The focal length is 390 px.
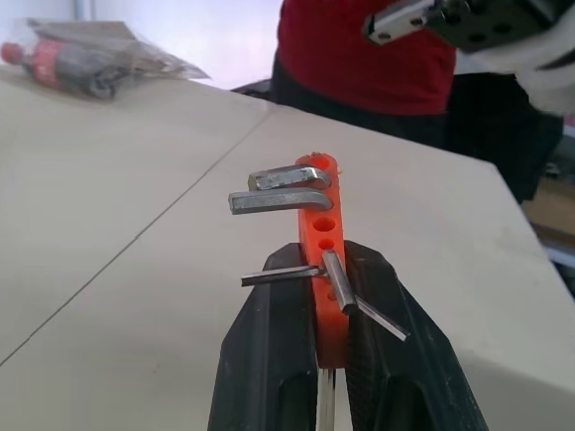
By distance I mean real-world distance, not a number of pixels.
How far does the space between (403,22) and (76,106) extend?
0.468 metres

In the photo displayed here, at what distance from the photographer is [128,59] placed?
1.860ft

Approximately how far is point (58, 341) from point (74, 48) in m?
0.444

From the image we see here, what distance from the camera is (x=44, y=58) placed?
501 millimetres

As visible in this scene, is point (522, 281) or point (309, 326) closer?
point (309, 326)

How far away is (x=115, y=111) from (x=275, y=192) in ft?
1.671

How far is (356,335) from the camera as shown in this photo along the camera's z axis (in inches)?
2.67

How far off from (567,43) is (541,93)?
0.033 meters

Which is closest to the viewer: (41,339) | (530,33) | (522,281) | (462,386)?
(462,386)

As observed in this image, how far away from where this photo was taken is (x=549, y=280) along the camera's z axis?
39.3 centimetres

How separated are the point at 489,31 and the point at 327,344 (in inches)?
5.00

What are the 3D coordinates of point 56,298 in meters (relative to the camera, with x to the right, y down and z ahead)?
(-0.147, 0.053, 0.245)

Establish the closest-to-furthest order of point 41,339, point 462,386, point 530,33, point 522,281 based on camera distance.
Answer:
point 462,386 → point 530,33 → point 41,339 → point 522,281

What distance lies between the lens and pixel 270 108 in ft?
2.310

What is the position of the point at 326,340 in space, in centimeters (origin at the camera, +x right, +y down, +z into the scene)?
(0.7, 2.3, 7.3)

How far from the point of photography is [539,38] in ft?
0.456

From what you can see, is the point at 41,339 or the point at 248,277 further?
the point at 41,339

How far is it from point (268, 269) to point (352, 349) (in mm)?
24

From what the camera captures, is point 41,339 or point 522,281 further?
point 522,281

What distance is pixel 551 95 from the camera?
0.566 ft

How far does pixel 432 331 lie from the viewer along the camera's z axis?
66 mm

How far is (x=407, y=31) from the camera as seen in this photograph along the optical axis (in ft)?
0.536

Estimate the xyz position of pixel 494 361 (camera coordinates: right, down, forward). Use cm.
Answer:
(14.8, 10.5, 27.8)
